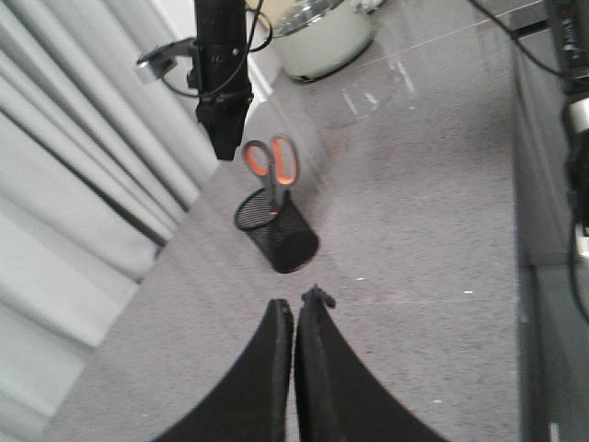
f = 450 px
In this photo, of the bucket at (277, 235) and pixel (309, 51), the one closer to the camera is the bucket at (277, 235).
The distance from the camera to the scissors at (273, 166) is 604 millimetres.
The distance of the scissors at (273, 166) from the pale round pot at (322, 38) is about 565 millimetres.
